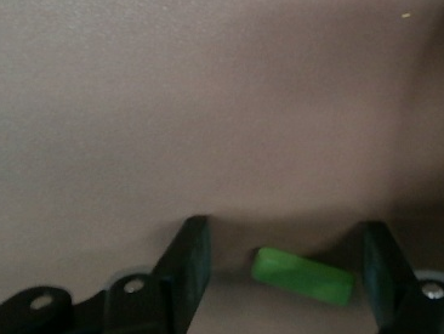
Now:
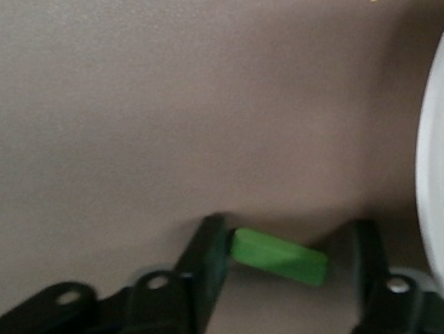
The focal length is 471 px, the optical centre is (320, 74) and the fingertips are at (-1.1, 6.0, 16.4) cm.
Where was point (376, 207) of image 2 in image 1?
[395, 208]
